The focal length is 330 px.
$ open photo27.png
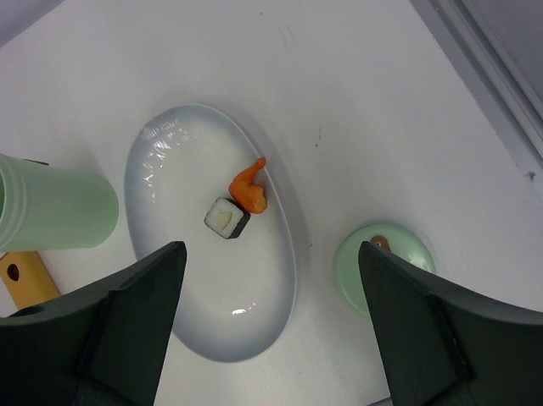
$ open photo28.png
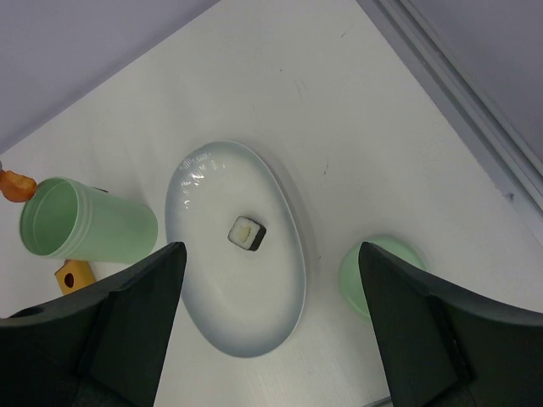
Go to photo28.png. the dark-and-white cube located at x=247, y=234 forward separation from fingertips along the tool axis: 7.5 inches
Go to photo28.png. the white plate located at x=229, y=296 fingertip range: 13.8 inches
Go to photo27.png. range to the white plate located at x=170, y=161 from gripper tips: 12.8 inches
